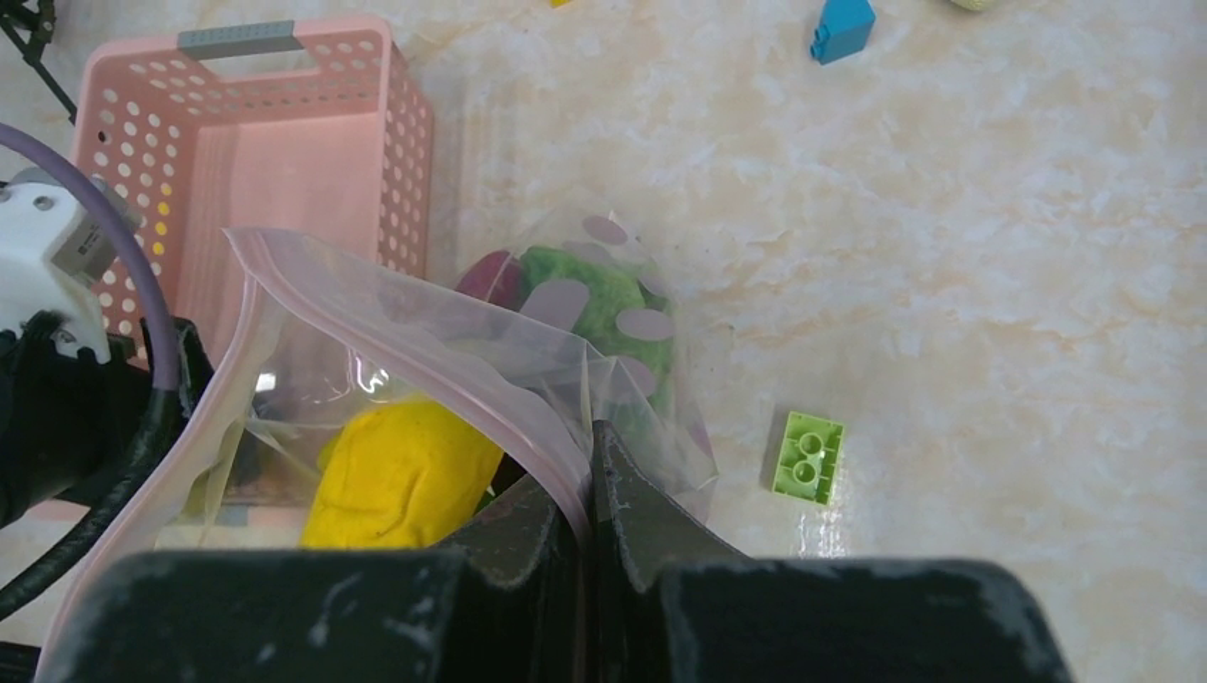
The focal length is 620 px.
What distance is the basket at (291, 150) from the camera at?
It's about 45.3 centimeters away.
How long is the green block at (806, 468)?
It measures roughly 4.6 centimeters.
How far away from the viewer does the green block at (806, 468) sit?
I'd estimate 35.2 centimeters.
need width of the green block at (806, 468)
I'd estimate 3.1 centimeters.
